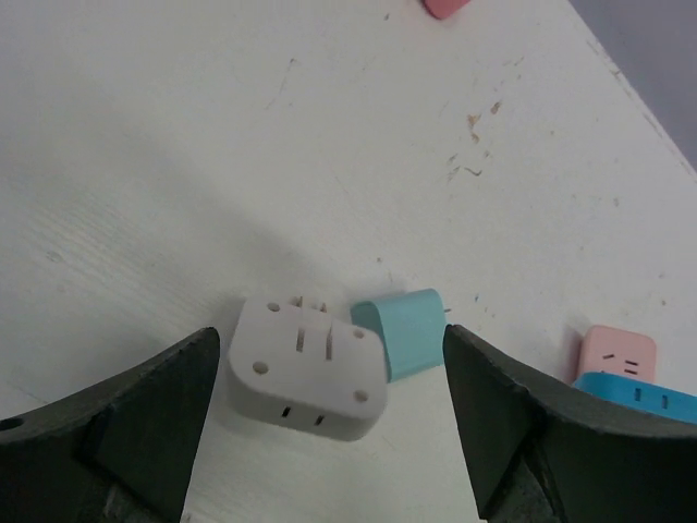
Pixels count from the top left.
Camera-to-spot at pixel (106,24) range (cm)? Answer in JSON.
Answer:
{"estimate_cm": 19.4}
How far off is the spot at pixel (211,75) from whoever took this picture (cm)? Answer in JSON.
Answer:
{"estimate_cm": 21.5}
What's the additional depth of the spot at pixel (638,319) compared with the spot at pixel (75,295) (cm)? Answer in JSON.
Answer:
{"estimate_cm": 20.2}
Quick one: depth of the spot at pixel (342,44) (cm)? Answer in JSON.
Answer:
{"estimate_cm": 26.1}
